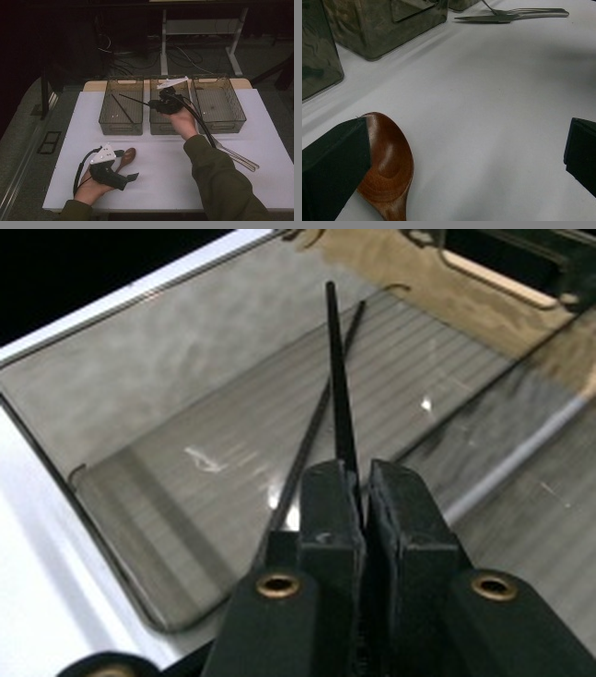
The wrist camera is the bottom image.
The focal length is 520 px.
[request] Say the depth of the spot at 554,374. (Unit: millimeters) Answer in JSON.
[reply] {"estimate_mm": 236}
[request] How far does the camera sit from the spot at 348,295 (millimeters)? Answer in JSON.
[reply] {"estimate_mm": 347}
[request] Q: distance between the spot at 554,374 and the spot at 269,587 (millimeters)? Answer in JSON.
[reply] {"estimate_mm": 212}
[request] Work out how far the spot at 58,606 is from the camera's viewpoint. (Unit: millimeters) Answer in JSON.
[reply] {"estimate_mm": 237}
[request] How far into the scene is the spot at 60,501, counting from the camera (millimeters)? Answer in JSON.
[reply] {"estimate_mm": 275}
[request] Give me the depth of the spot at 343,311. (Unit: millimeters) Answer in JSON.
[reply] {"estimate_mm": 352}
